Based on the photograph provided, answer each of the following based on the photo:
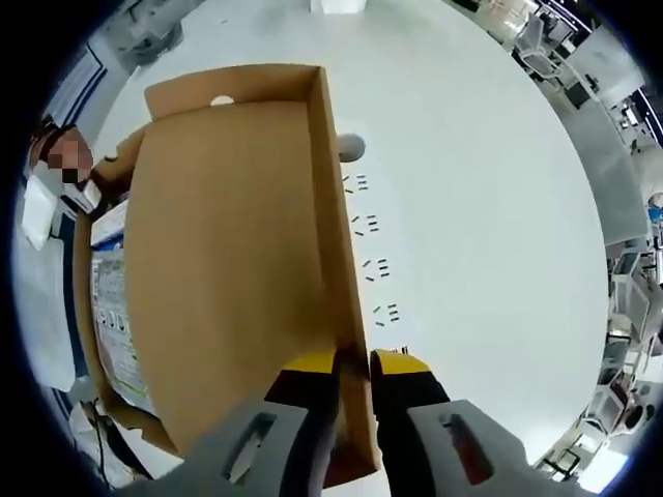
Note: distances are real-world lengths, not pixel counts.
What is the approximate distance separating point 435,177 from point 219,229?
0.675 ft

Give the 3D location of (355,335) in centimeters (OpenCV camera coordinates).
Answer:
(0.5, 4.3, 10.7)

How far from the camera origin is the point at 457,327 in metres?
0.189

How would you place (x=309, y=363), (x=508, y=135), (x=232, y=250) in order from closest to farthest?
(x=309, y=363) < (x=232, y=250) < (x=508, y=135)

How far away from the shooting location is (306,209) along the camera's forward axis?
14.7 centimetres

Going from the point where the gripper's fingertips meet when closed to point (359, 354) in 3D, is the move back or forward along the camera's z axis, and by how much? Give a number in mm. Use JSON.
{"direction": "back", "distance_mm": 23}

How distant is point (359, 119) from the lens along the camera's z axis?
212 mm

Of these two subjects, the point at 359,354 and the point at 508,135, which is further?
the point at 508,135

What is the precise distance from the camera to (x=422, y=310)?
0.189 meters

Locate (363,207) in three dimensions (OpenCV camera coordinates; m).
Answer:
(0.016, -0.042, 0.198)

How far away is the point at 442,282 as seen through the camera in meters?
0.194

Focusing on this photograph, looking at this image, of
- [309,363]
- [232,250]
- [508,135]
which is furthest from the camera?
[508,135]

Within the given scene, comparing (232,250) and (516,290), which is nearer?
(232,250)

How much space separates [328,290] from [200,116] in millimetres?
191

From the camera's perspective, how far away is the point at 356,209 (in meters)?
0.197

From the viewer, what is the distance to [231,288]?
0.418ft

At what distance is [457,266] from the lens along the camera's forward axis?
0.196 metres

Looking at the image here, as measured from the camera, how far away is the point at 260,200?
0.462ft

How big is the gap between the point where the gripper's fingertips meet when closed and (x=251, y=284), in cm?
8.0

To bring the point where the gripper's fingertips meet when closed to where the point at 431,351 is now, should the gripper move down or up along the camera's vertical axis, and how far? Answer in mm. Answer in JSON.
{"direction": "down", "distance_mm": 40}

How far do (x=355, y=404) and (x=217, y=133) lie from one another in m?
0.225

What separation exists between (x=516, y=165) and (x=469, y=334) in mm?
240

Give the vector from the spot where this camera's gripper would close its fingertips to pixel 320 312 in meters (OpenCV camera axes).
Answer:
(-0.027, -0.017, 0.010)

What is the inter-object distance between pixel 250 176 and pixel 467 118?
0.925ft

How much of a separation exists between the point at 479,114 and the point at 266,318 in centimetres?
36.0

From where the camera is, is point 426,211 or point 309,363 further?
point 426,211

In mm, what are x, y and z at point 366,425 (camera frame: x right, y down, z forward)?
(12, 102, 100)
